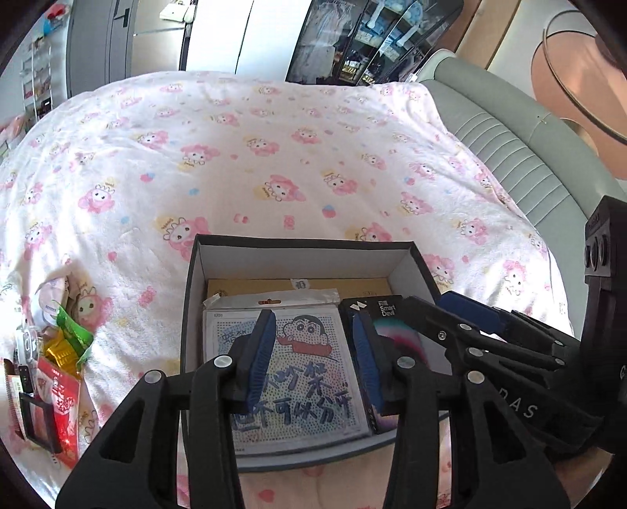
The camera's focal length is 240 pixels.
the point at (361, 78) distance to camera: 1551 mm.
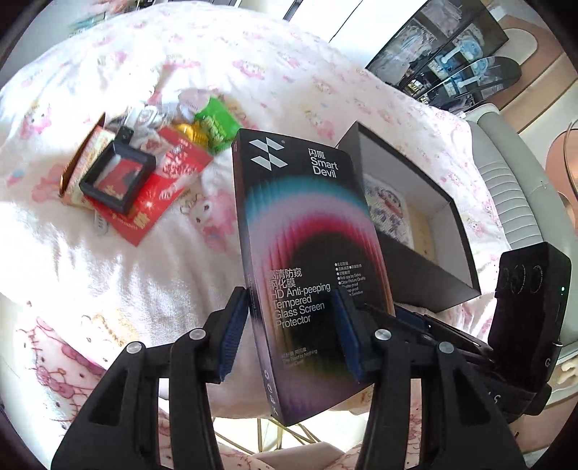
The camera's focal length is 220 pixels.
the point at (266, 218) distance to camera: 121 mm.
